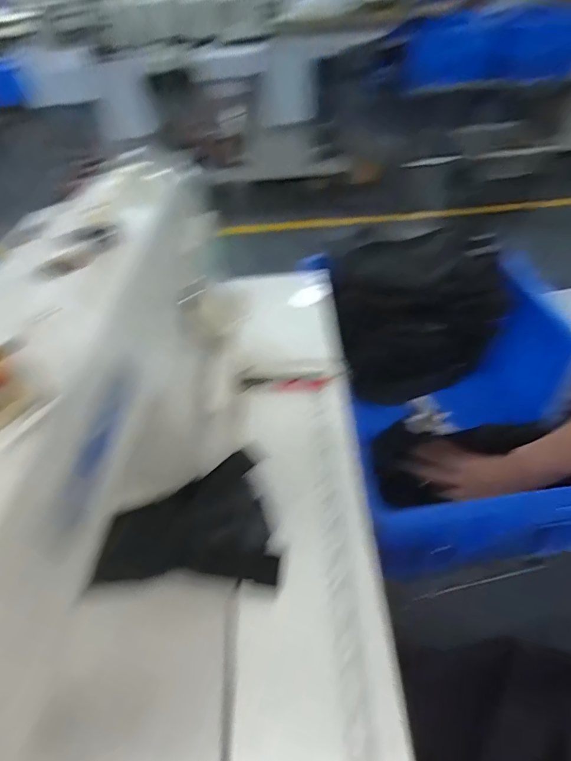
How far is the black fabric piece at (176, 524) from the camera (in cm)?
36.9
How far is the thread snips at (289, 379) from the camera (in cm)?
47.0
